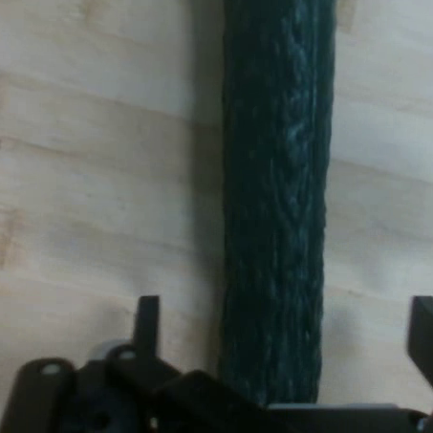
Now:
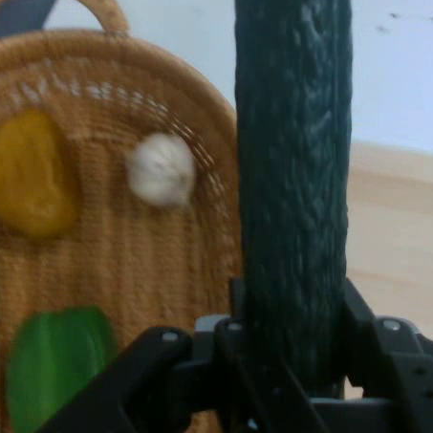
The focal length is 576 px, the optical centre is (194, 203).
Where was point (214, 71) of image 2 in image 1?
out of view
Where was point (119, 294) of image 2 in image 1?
out of view
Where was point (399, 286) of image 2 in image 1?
out of view
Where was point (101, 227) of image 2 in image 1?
out of view
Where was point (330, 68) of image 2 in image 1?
moved
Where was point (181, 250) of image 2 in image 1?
out of view
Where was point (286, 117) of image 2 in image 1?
moved
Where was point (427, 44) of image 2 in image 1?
out of view
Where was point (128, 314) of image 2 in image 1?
out of view
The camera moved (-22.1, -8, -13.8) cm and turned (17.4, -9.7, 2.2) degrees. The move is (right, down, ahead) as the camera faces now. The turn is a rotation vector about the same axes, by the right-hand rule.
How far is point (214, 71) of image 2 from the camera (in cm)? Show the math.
Match in image 1: out of view, so can't triangulate
Depth by eye ≈ 44.1 cm
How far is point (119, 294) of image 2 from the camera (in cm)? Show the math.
Match in image 1: out of view, so can't triangulate
Depth by eye ≈ 39.5 cm
